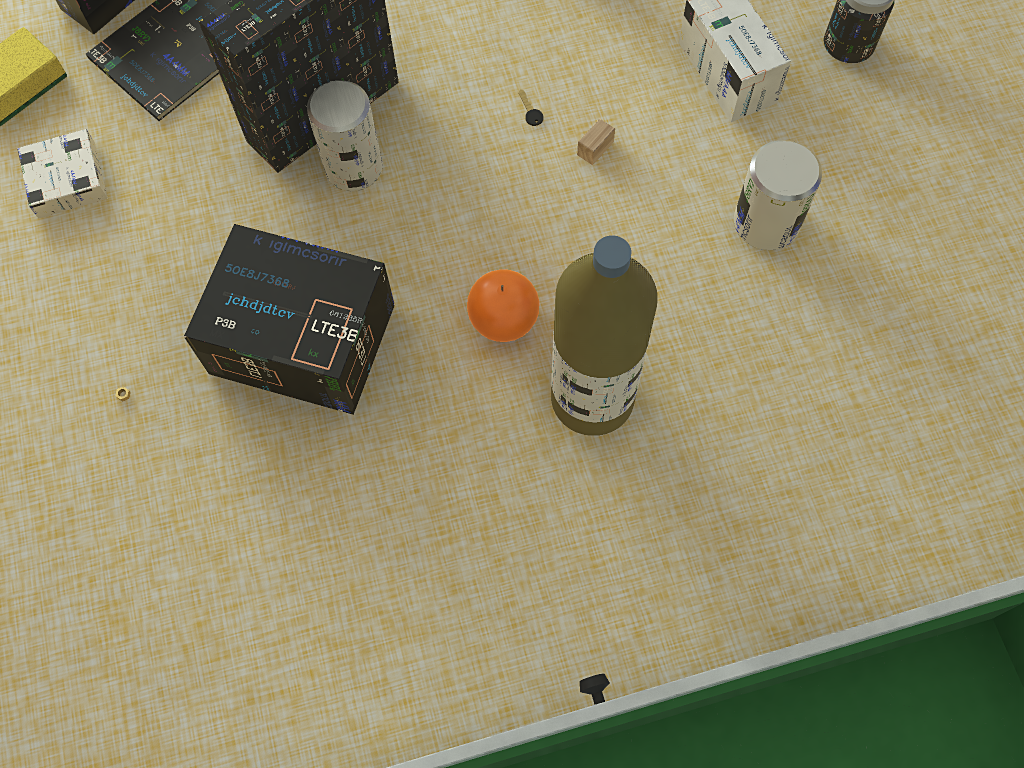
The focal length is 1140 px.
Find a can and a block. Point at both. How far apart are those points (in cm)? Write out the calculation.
Can: at (345, 135), depth ≈ 119.1 cm
Block: at (596, 141), depth ≈ 128.1 cm
Difference across the image ≈ 27.0 cm
Depth difference = 128.1 − 119.1 = 9.0 cm
Total distance = √(difference across the image² + depth difference²) = √(27.0² + 9.0²) = 28.5 cm
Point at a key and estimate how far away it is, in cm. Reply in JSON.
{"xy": [531, 112], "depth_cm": 132.7}
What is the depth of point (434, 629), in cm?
110.4
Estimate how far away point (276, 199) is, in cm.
129.1
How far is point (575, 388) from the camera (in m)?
1.075
